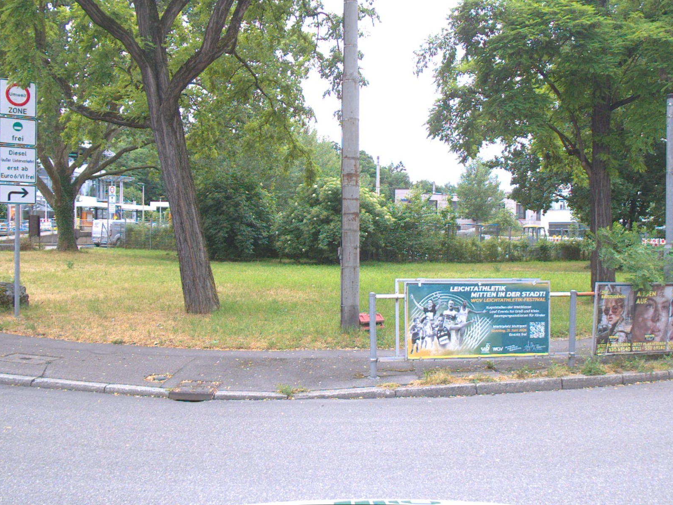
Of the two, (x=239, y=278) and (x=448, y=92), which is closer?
(x=448, y=92)

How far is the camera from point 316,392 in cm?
781

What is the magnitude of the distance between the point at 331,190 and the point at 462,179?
5092 cm

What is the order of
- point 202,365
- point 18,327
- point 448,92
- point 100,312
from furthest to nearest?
point 448,92 → point 100,312 → point 18,327 → point 202,365

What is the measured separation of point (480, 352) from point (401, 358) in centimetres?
100

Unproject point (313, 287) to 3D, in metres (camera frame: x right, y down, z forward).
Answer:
(-0.59, 0.86, 17.81)

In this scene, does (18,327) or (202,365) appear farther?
(18,327)

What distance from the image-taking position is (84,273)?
818 inches

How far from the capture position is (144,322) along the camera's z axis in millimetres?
11767

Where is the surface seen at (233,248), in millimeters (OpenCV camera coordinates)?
(-4870, -186, 32357)

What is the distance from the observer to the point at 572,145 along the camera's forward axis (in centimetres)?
1590

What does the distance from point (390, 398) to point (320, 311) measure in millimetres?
5741

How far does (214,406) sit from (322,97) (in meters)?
8.90

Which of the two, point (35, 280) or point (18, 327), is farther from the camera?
point (35, 280)

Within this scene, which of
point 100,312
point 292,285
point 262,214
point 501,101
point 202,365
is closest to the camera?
point 202,365

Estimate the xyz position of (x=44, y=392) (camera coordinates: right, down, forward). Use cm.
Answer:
(-337, 154, 793)

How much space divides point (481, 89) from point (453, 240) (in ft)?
66.8

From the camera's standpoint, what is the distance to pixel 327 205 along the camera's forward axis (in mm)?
29235

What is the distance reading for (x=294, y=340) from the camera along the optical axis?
10.2 metres

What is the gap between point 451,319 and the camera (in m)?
8.30

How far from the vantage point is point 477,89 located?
14409 millimetres

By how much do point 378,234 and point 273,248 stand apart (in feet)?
20.9

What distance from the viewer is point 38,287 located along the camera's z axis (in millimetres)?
17273
